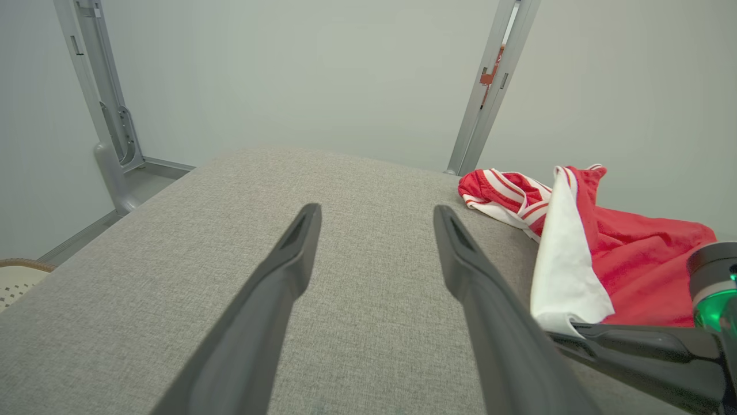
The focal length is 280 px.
Less than 1000 mm between the lens and the point at <545, 84>? (Y/N)

Y.

depth from camera for the garment @ <627, 259>
I need it in millimeters. Number only.

282

Out of the point at <182, 197> and the point at <596, 319>, which is closer in?

point at <596, 319>

Distance, the garment @ <627, 259> to the point at <339, 163>? I need it in millimeters. Number only.

364

closer one? the point at <282, 43> / the point at <313, 366>

point at <313, 366>

I'm trying to tell which is farther from the camera, the point at <286, 302> or the point at <339, 163>.

point at <339, 163>

Measure how far the point at <545, 84> and the point at <182, 197> are from each other. I need it in millimeters. Number only.

732

